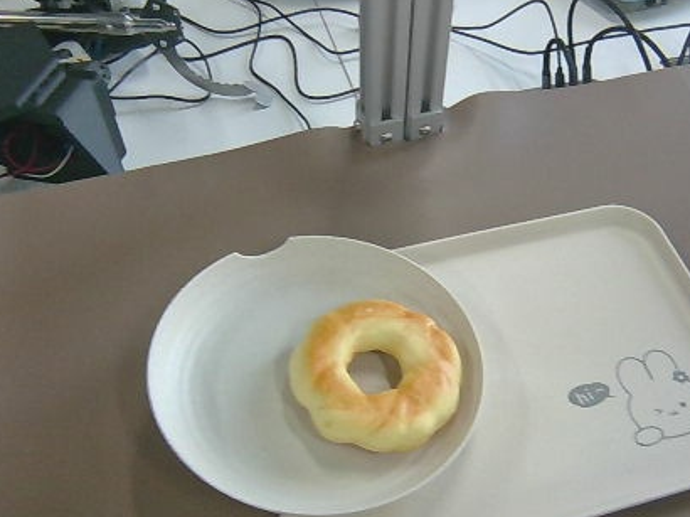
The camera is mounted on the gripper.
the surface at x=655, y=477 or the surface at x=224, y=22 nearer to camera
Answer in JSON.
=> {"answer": "surface at x=655, y=477"}
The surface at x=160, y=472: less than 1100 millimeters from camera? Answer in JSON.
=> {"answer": true}
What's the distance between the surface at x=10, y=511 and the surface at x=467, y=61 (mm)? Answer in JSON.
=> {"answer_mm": 642}
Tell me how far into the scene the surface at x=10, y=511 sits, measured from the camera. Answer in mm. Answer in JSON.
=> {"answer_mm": 450}
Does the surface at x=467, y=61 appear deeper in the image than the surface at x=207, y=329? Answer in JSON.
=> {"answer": true}
